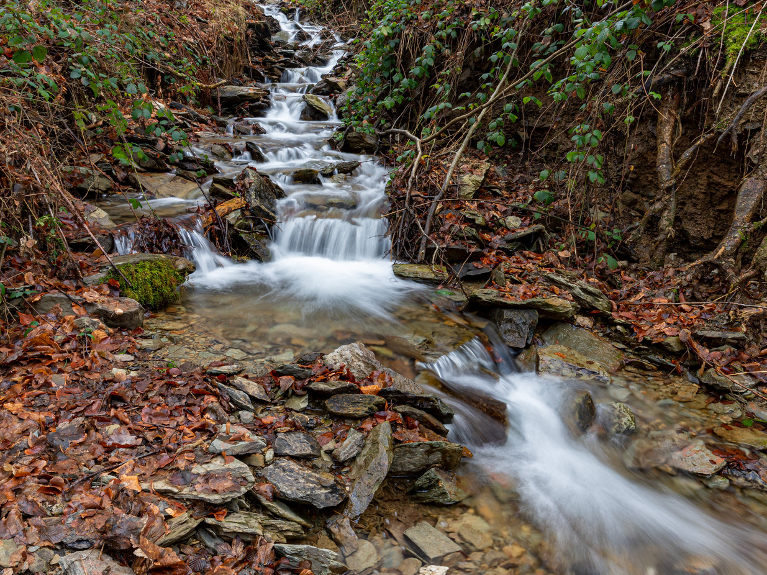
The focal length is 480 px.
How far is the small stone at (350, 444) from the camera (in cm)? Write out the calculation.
Opposite edges: (361, 432), (338, 462)
Actual size ≈ 24.4 cm
Apparent size = √((361 − 338)² + (462 − 432)²) = 38 px
Depth = focal length × actual size / apparent size = 480 × 24.4 / 38 = 308.2 cm
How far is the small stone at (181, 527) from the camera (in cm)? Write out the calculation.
Opposite edges: (154, 542), (202, 518)
Actual size ≈ 24.7 cm
Apparent size = √((202 − 154)² + (542 − 518)²) = 54 px
Depth = focal length × actual size / apparent size = 480 × 24.7 / 54 = 219.6 cm
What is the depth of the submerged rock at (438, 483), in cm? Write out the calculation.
Opposite edges: (409, 493), (466, 493)
Actual size ≈ 36.1 cm
Apparent size = 466 − 409 = 57 px
Depth = focal length × actual size / apparent size = 480 × 36.1 / 57 = 304.0 cm
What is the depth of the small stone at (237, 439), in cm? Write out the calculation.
Opposite edges: (214, 438), (266, 445)
Actual size ≈ 31.0 cm
Apparent size = √((266 − 214)² + (445 − 438)²) = 52 px
Depth = focal length × actual size / apparent size = 480 × 31.0 / 52 = 286.2 cm
